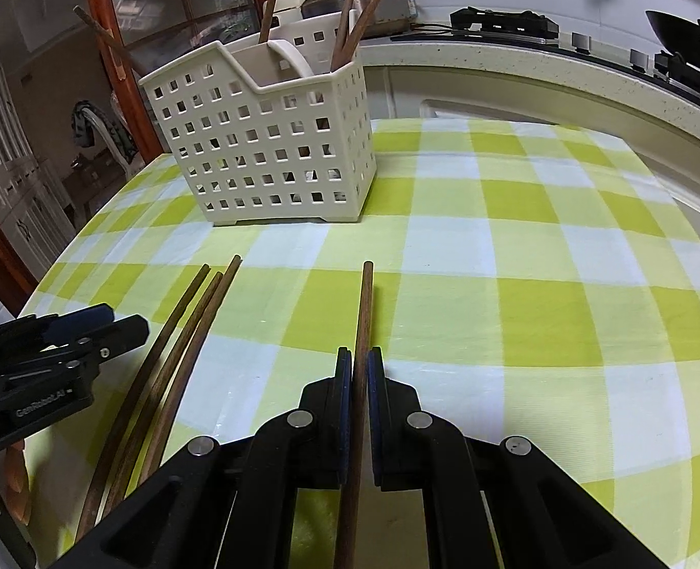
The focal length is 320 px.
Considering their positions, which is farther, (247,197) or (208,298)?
(247,197)

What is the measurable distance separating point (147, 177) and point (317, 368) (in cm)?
50.8

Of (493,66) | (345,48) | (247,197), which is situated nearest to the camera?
(345,48)

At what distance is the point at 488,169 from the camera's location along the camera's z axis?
25.2 centimetres

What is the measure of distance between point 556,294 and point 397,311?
0.307ft

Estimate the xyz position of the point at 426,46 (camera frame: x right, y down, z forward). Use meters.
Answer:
(0.114, -0.361, 0.370)

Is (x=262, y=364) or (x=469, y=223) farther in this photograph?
(x=469, y=223)

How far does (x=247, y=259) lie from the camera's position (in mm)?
222

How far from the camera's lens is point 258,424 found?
135 mm

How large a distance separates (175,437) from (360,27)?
26.7 cm

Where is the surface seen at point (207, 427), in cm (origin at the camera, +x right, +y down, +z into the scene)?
(-7.3, 7.2, 13.7)

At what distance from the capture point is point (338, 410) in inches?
3.40

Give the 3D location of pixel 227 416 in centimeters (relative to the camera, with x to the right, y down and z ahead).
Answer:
(-6.2, 6.6, 14.0)

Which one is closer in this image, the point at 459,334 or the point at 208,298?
the point at 459,334

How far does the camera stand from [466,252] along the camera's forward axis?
0.614 feet

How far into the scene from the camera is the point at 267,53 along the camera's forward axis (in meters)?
0.191

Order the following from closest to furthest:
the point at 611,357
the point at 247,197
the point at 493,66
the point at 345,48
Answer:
the point at 611,357 < the point at 345,48 < the point at 247,197 < the point at 493,66

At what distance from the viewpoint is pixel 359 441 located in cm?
12.0

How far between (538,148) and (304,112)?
25.5cm

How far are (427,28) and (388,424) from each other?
1044 millimetres

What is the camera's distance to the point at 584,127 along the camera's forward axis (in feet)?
1.016

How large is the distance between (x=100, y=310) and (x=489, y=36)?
28.84 inches

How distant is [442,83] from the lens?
0.421m
